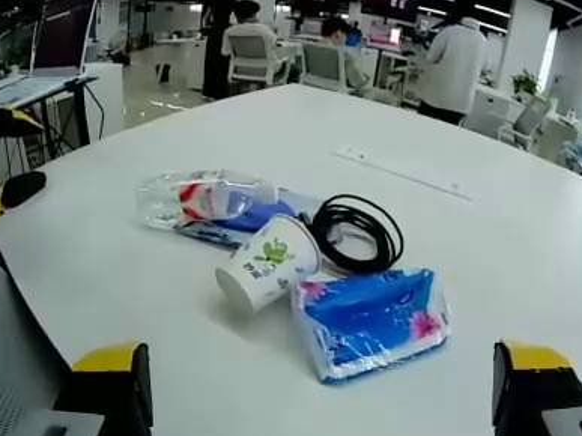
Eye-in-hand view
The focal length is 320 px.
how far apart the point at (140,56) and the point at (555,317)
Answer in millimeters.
Approximately 6569 mm.

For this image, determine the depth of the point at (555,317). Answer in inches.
Roughly 11 in.

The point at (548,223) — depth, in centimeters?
Maybe 48 cm.

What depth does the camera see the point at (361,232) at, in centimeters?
I'd estimate 41 cm.

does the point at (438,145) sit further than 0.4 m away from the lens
Yes.

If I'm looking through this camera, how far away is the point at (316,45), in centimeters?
It's 224 cm away.

